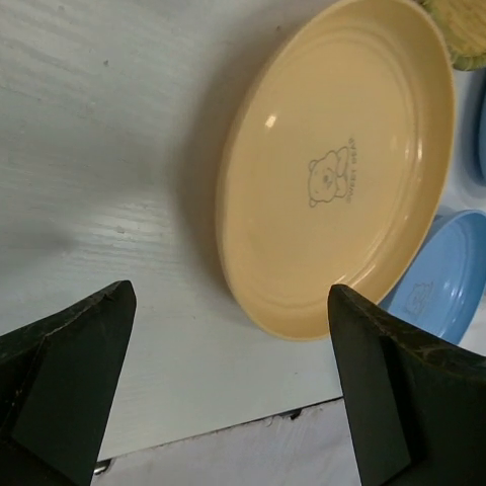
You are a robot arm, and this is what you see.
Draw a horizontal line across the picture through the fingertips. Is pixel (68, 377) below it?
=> yes
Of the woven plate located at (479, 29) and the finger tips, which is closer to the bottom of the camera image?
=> the finger tips
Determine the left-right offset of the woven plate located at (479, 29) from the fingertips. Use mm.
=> right 166 mm
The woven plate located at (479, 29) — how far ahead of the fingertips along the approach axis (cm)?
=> 20.7 cm
